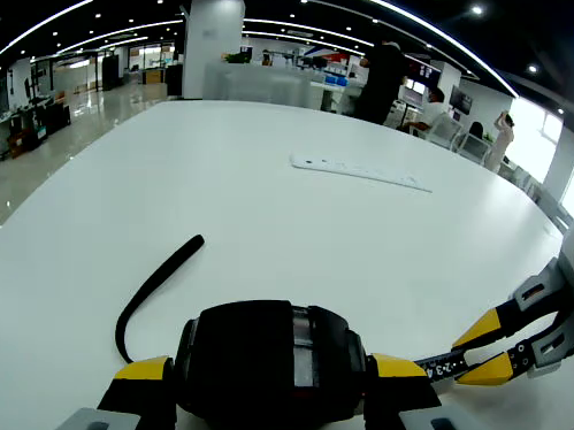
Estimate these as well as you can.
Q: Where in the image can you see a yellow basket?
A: No yellow basket in view, so I can't say.
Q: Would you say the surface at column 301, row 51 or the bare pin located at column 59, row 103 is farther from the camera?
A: No bare pin in view, so I can't say.
